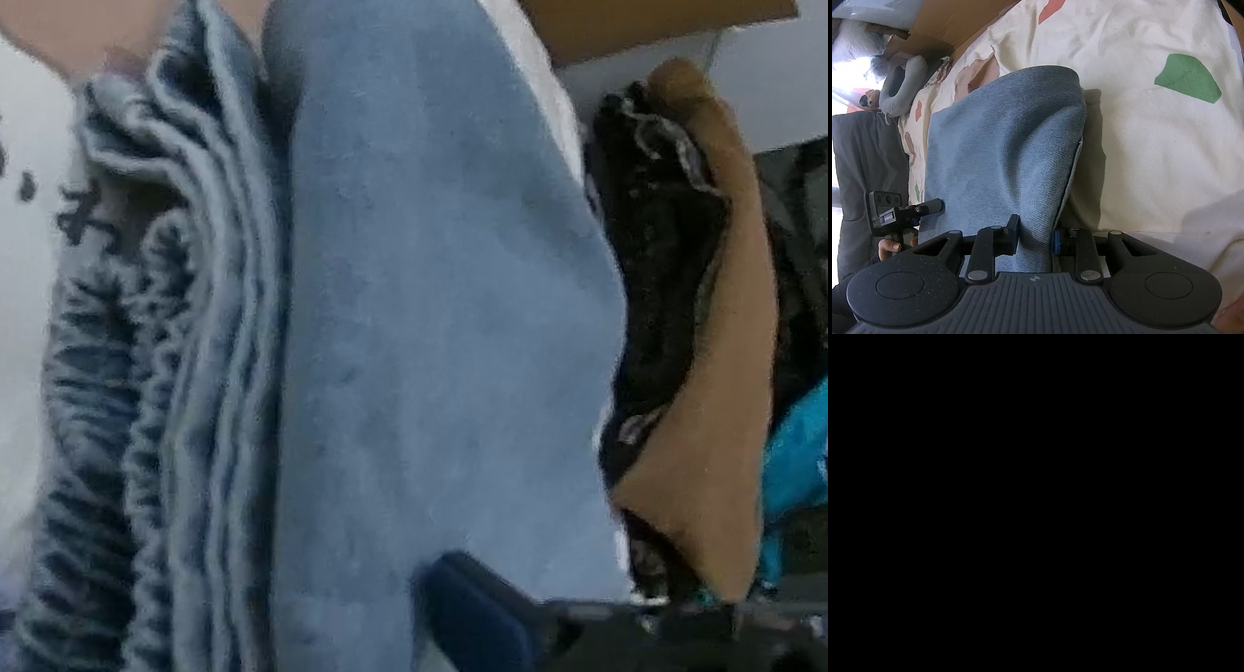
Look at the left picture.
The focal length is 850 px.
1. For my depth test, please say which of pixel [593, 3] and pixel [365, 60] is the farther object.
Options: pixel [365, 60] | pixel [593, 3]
pixel [593, 3]
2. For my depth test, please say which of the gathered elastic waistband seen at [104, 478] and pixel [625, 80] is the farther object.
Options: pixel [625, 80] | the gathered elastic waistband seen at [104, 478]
pixel [625, 80]
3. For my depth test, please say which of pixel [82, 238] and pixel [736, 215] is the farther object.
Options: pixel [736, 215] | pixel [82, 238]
pixel [736, 215]
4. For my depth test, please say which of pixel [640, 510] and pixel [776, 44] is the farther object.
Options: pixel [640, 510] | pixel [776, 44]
pixel [776, 44]
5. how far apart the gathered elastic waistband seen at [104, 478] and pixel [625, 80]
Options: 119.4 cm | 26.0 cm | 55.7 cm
55.7 cm
